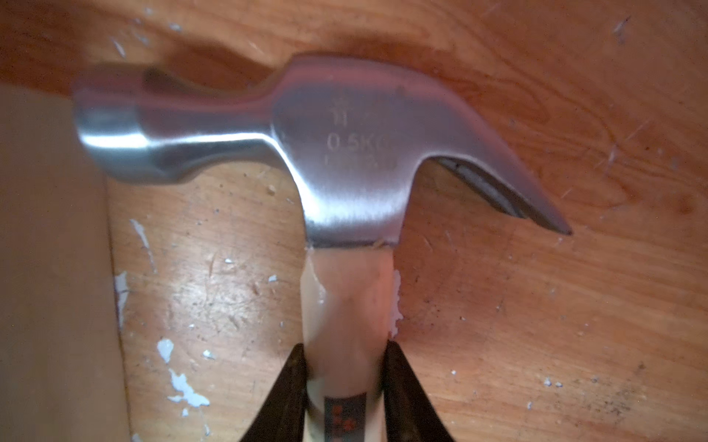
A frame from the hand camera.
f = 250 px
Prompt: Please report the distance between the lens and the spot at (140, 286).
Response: 9.2 cm

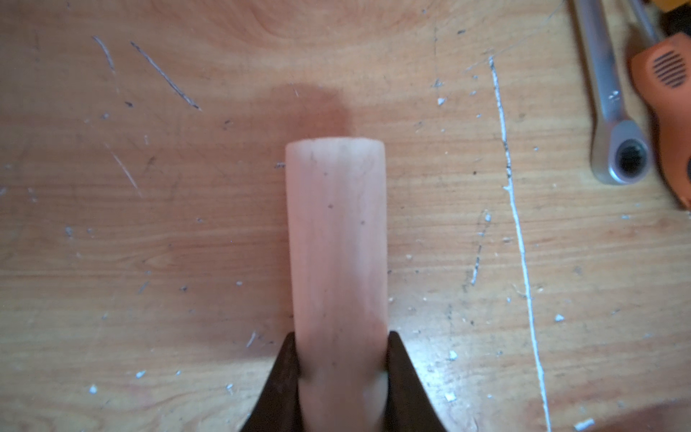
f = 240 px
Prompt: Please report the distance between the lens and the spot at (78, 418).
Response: 9.8 cm

